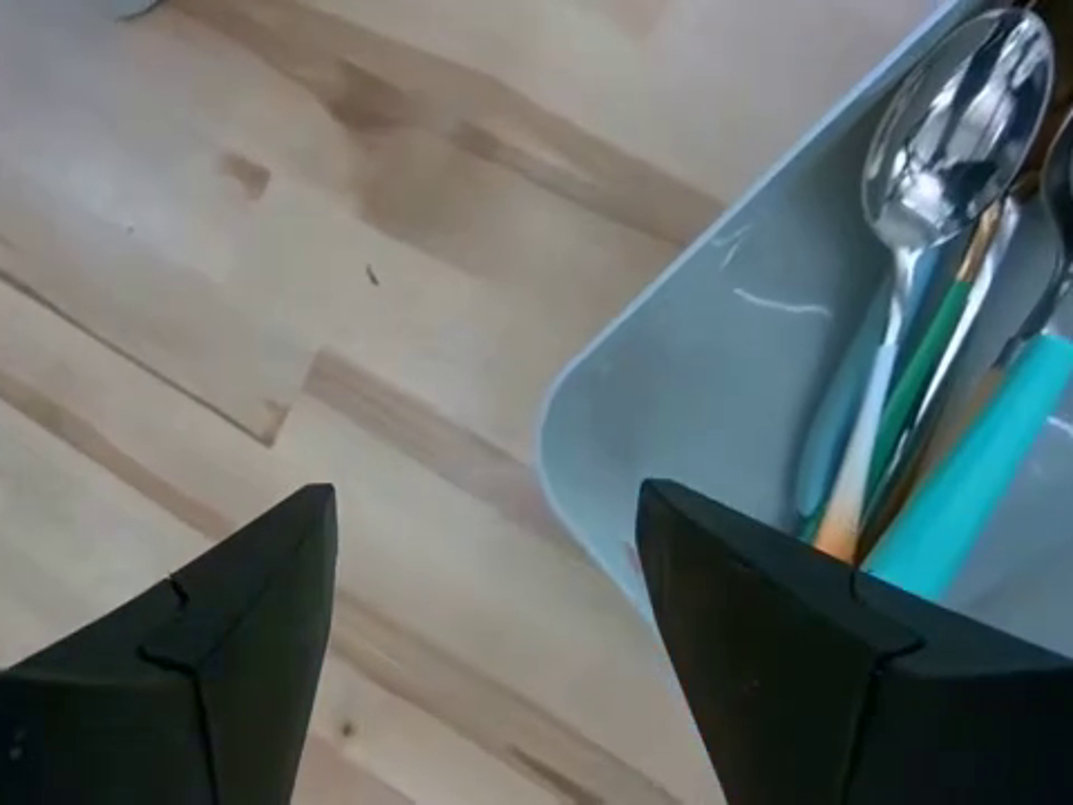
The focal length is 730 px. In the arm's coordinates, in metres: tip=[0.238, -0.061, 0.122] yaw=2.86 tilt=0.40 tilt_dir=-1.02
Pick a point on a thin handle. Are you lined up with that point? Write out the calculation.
Thin handle: at (922, 548)
Where the gripper would land: (589, 419)
Offset right in the picture: about 0.087 m
Offset up in the picture: about -0.025 m
Picture right, in the arm's axes = (cos(yaw), sin(yaw)) = (cos(2.86), sin(2.86)) = (-0.961, 0.278)
Picture up, in the arm's axes = (-sin(yaw), cos(yaw)) = (-0.278, -0.961)
Move = offset right * picture right + offset up * picture up = 0.087 * (-0.961, 0.278) + (-0.025) * (-0.278, -0.961) = (-0.077, 0.048) m
Goal = tip + move = (0.238, -0.061) + (-0.077, 0.048) = (0.161, -0.013) m
Length of the move = sqrt((-0.077)^2 + 0.048^2) = 0.091 m
Lined up (within 0.02 m)? 0.091 >= 0.02, so no
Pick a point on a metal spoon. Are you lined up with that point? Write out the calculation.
Metal spoon: at (957, 130)
Where the gripper would land: (589, 419)
Offset right in the picture: about 0.088 m
Offset up in the picture: about 0.077 m
Picture right, in the arm's axes = (cos(yaw), sin(yaw)) = (cos(2.86), sin(2.86)) = (-0.961, 0.278)
Picture up, in the arm's axes = (-sin(yaw), cos(yaw)) = (-0.278, -0.961)
Move = offset right * picture right + offset up * picture up = 0.088 * (-0.961, 0.278) + 0.077 * (-0.278, -0.961) = (-0.106, -0.050) m
Goal = tip + move = (0.238, -0.061) + (-0.106, -0.050) = (0.132, -0.111) m
Length of the move = sqrt((-0.106)^2 + (-0.050)^2) = 0.117 m
Lined up (within 0.02 m)? 0.117 >= 0.02, so no
